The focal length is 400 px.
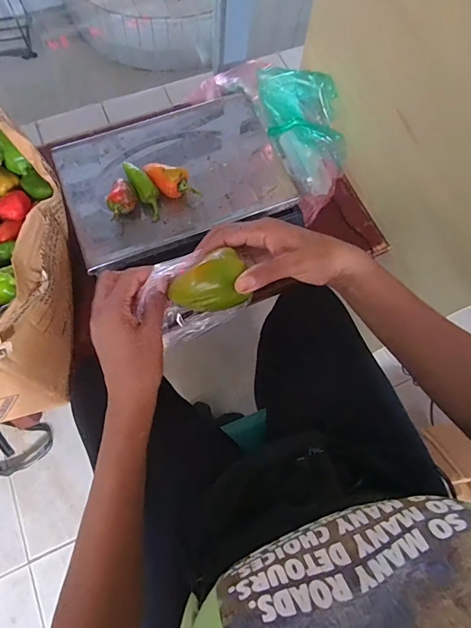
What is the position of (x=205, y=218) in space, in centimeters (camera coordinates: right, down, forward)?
(-4.6, -14.4, 58.8)

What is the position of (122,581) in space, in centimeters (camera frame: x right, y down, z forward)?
(-10.0, 23.3, 36.4)

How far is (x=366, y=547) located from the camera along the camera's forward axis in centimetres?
29.5

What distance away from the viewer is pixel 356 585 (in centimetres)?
27.5

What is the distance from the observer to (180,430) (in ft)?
1.68

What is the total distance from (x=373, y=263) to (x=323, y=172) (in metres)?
0.37

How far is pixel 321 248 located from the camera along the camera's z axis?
374 mm

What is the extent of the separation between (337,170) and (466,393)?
0.45m

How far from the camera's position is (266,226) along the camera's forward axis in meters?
0.38

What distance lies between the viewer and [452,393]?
40.9 centimetres

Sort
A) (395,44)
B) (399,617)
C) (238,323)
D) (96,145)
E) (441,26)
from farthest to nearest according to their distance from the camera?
(238,323)
(96,145)
(395,44)
(441,26)
(399,617)

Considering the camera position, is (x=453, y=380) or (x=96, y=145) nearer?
(x=453, y=380)

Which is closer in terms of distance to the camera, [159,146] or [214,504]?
[214,504]

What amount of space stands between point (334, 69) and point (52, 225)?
20.67 inches

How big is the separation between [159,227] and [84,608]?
44.4 cm

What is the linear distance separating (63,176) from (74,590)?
0.52 m

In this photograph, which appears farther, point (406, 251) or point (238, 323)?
point (238, 323)

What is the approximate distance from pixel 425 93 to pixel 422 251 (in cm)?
23.0

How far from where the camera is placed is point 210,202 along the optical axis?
0.59m

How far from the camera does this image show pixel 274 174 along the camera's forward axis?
61.2 centimetres

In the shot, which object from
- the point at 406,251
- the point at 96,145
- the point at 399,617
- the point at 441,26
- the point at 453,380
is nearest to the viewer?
the point at 399,617

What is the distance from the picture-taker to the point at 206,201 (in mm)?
594

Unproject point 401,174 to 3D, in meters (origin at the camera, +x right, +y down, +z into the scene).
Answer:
(0.256, -0.219, 0.619)
